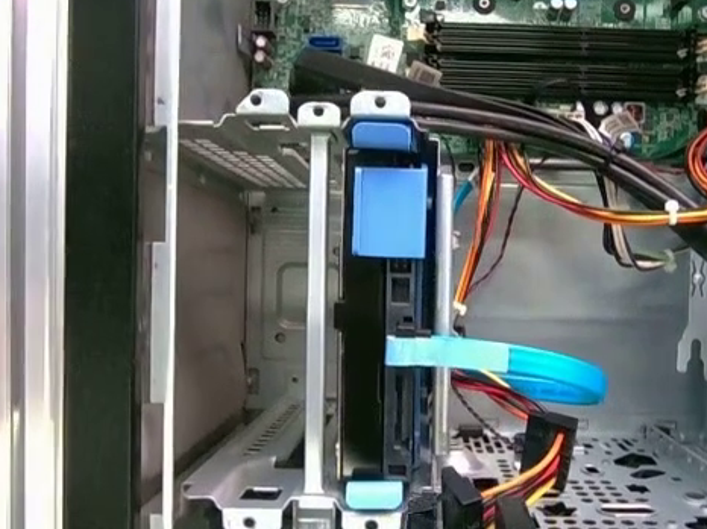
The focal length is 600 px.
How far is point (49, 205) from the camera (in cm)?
32.9
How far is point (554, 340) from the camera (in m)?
0.337
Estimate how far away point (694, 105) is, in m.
0.321
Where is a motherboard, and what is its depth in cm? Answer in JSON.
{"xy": [539, 8], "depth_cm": 31.8}
